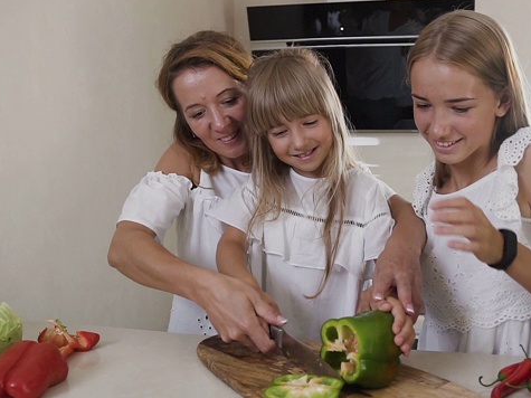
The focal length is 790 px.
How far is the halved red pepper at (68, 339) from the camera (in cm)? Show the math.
Edge pixels: (41, 331), (93, 348)
Real size ≈ 11.1 cm
Apparent size = √((93 - 41)² + (348 - 331)²) = 55 px
Distance = focal length × real size / apparent size = 790 × 11.1 / 55 = 159.4 cm
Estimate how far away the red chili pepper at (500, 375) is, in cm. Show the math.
Edge pixels: (477, 381), (519, 366)
Real size ≈ 7.1 cm
Apparent size = √((519 - 477)² + (381 - 366)²) = 45 px
Distance = focal length × real size / apparent size = 790 × 7.1 / 45 = 124.6 cm
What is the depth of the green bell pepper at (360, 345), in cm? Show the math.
Edge pixels: (320, 353), (401, 353)
Real size ≈ 13.5 cm
Apparent size = 401 - 320 = 81 px
Distance = focal length × real size / apparent size = 790 × 13.5 / 81 = 131.7 cm
